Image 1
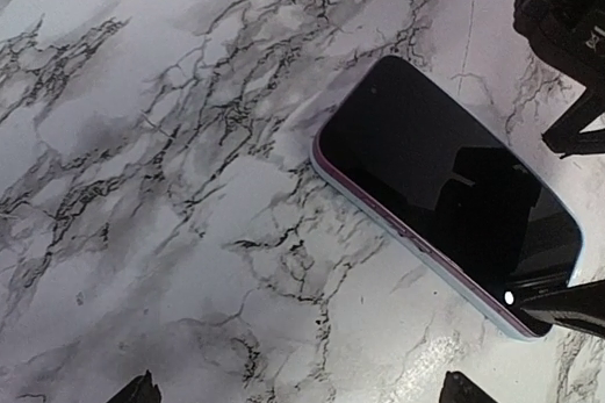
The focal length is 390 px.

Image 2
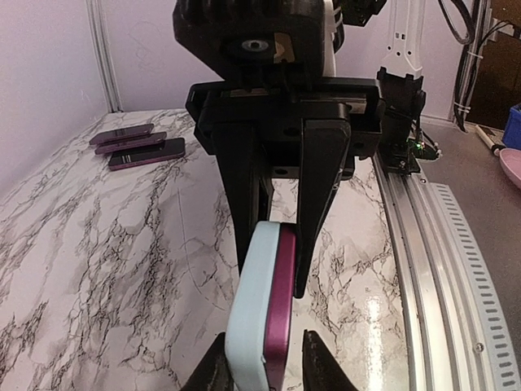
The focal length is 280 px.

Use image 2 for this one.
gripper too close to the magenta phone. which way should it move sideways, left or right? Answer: Right
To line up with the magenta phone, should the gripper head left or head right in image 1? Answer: Right
